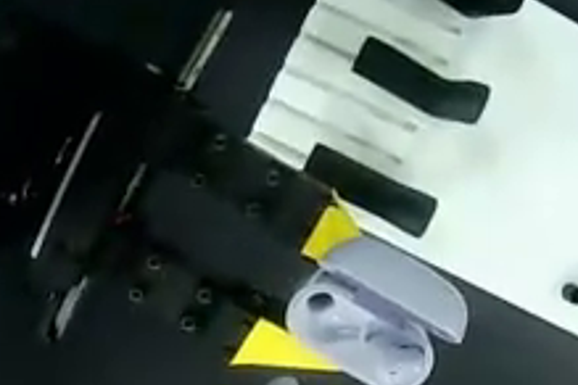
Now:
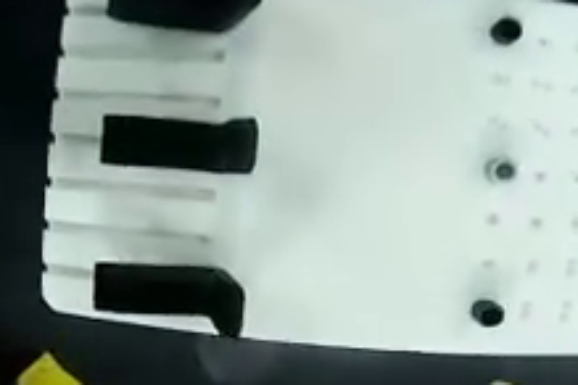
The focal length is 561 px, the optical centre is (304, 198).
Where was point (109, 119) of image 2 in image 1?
[371, 40]
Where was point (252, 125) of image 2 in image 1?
[485, 90]
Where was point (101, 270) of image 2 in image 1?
[317, 149]
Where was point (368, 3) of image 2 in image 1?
[570, 41]
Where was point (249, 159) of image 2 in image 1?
[473, 114]
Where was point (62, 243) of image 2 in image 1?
[278, 119]
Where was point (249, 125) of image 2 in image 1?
[482, 89]
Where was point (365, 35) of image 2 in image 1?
[561, 62]
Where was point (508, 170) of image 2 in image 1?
out of view
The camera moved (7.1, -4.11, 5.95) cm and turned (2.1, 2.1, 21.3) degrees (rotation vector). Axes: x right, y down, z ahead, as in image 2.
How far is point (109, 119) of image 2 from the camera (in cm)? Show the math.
Same point in image 1: (371, 40)
Lens distortion: too large to triangulate
Depth ≈ 20.7 cm
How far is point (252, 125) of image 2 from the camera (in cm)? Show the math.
Same point in image 1: (485, 90)
Lens distortion: too large to triangulate
Depth ≈ 19.2 cm
